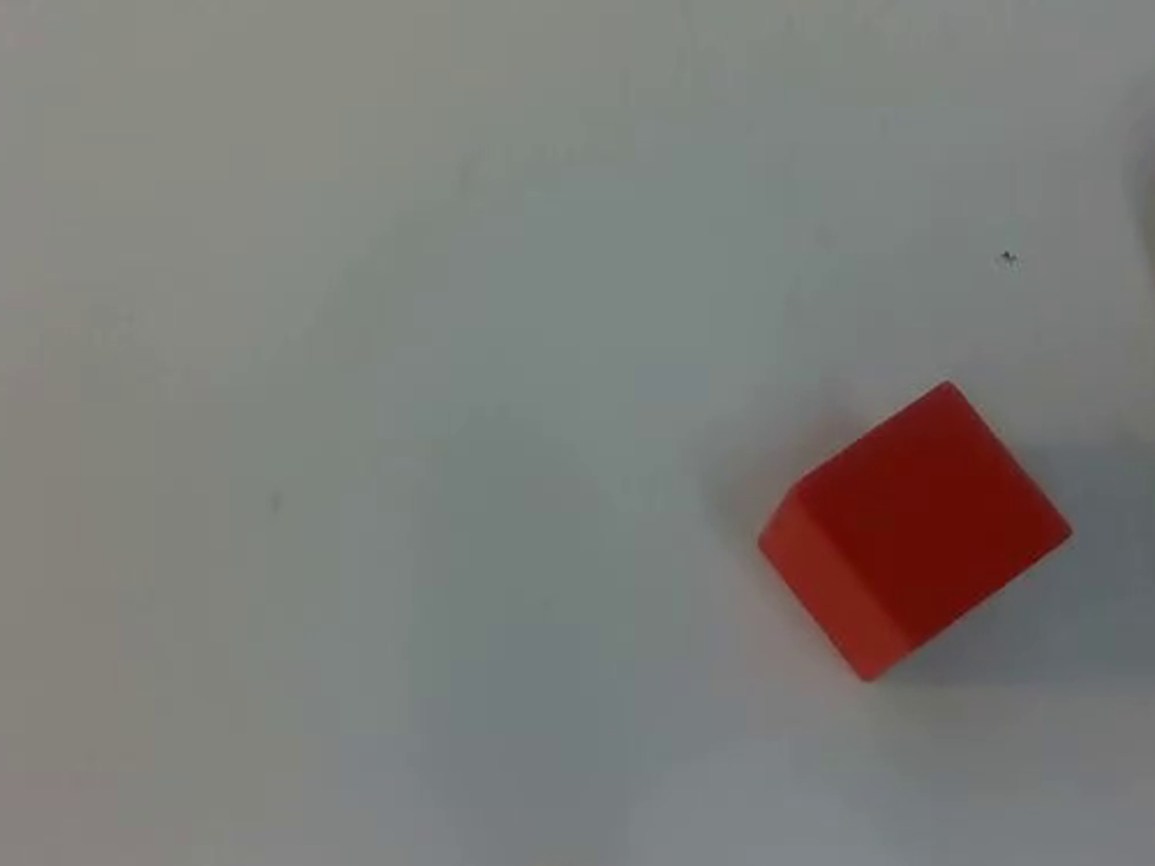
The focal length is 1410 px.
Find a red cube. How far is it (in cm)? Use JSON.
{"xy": [920, 520], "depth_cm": 33.0}
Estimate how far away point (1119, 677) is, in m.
0.374
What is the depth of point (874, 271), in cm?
40.1
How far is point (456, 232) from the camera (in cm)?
39.3
